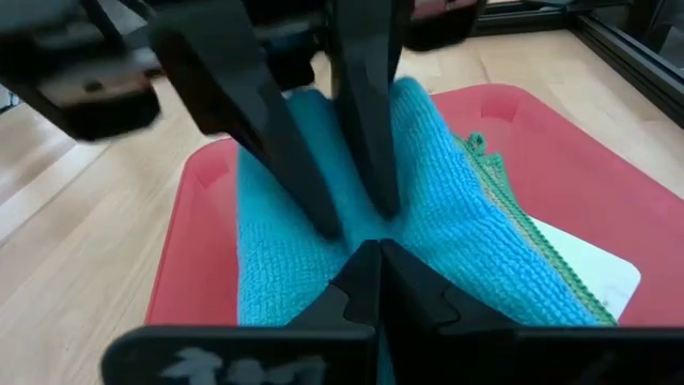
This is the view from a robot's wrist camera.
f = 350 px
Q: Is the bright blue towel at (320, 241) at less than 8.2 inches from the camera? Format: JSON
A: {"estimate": true}
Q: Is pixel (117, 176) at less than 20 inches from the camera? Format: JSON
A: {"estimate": true}
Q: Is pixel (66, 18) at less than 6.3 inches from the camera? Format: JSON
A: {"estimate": true}
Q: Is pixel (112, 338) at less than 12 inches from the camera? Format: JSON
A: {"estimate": true}
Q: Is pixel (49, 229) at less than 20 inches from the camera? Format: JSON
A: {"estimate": true}
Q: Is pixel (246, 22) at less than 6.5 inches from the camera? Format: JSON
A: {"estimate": true}
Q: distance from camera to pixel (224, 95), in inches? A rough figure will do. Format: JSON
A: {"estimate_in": 4}
